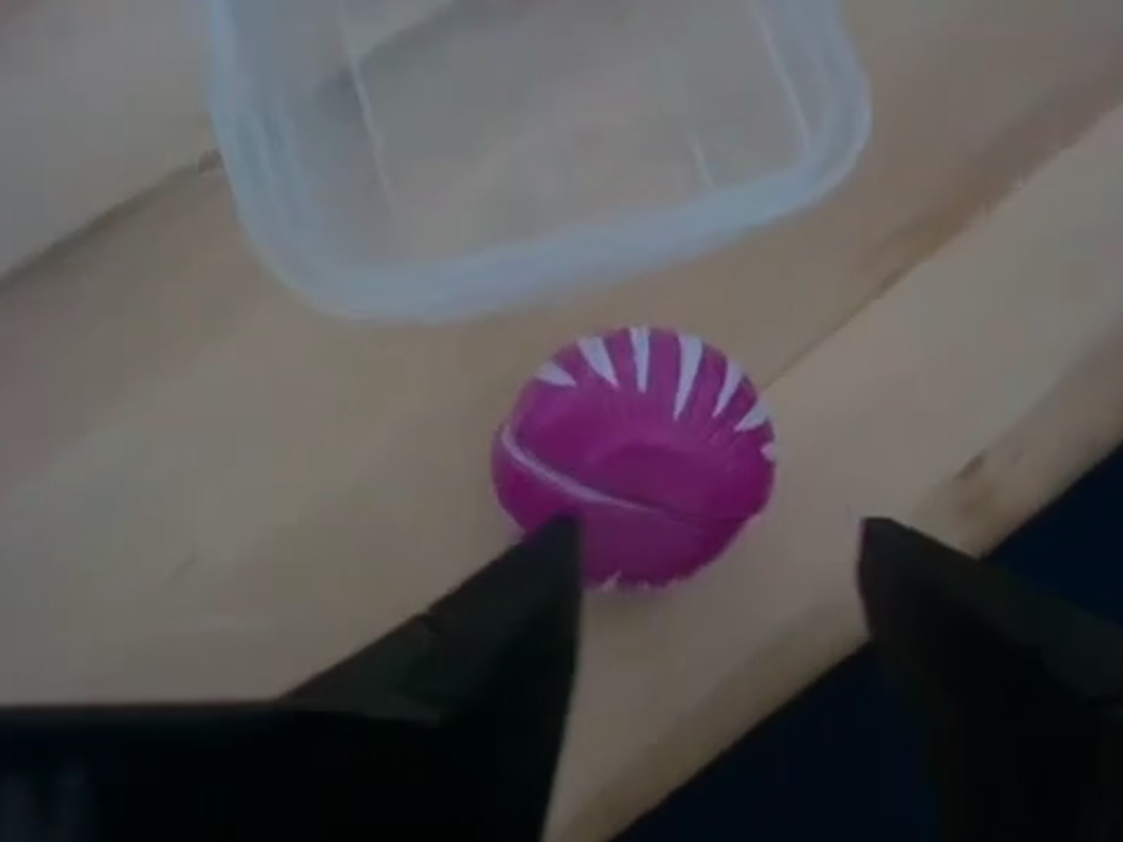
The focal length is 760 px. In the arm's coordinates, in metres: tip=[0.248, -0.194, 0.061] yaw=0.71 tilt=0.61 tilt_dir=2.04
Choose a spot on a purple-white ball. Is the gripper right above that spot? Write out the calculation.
Purple-white ball: pixel (630, 457)
Spot straight below the gripper: (674, 574)
Gap right in the image ≈ -0.010 m
Gap up in the image ≈ 0.021 m
Image right, in the arm's axes = (cos(yaw), sin(yaw)) = (cos(0.71), sin(0.71)) = (0.758, 0.652)
Image up, in the arm's axes = (-sin(yaw), cos(yaw)) = (-0.652, 0.758)
Move = gap right * image right + gap up * image up = -0.010 * (0.758, 0.652) + 0.021 * (-0.652, 0.758) = (-0.021, 0.009) m
New position = tip + move = (0.248, -0.194) + (-0.021, 0.009) = (0.227, -0.185) m
Distance to move = sqrt((-0.021)^2 + 0.009^2) = 0.023 m
Lined up (within 0.02 m)? 0.023 >= 0.02, so no
